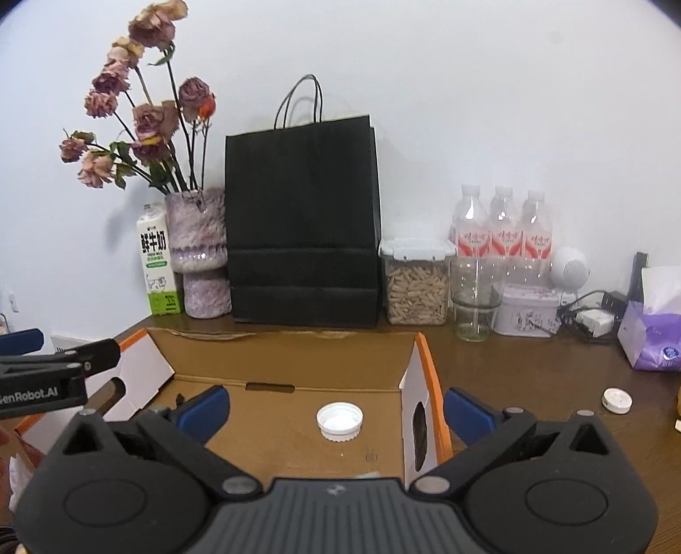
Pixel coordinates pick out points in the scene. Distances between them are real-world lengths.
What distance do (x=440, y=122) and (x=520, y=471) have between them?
58.8 cm

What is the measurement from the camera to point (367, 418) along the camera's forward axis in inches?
11.73

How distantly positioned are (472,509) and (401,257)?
44.7 centimetres

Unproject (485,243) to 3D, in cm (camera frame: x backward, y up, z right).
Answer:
(-51.0, 6.0, 24.1)

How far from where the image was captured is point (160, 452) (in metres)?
0.06

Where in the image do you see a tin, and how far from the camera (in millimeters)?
[529, 309], 443 millimeters

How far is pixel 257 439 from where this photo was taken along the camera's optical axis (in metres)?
0.27

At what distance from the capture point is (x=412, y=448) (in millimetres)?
230

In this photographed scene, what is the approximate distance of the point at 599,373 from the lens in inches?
12.66

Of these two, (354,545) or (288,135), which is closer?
(354,545)

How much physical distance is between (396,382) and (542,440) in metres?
0.27

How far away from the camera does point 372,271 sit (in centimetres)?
49.6

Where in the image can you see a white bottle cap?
(339, 421)

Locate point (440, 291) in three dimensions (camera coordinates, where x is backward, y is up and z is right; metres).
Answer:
(-0.493, -0.020, 0.154)

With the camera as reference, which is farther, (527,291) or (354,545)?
(527,291)

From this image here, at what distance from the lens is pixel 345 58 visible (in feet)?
1.72

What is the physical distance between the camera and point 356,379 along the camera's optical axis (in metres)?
0.34

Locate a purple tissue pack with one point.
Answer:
[660, 337]

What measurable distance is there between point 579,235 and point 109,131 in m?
1.12

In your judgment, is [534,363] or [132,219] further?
[132,219]

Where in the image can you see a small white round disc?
(616,401)
